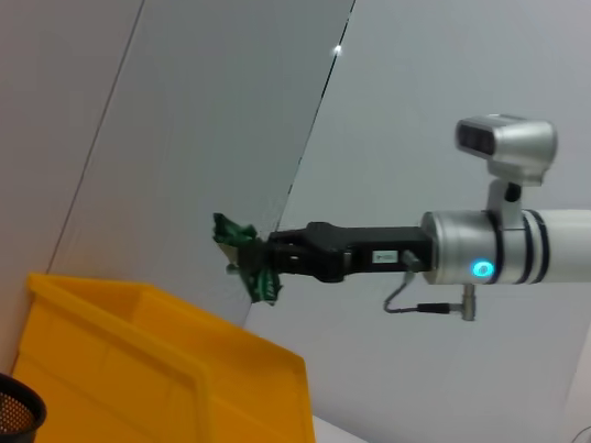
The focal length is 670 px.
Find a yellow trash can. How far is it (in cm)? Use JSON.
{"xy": [153, 356], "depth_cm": 45.4}
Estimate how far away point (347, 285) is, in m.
0.861
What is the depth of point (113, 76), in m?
0.539
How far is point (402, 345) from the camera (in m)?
0.828
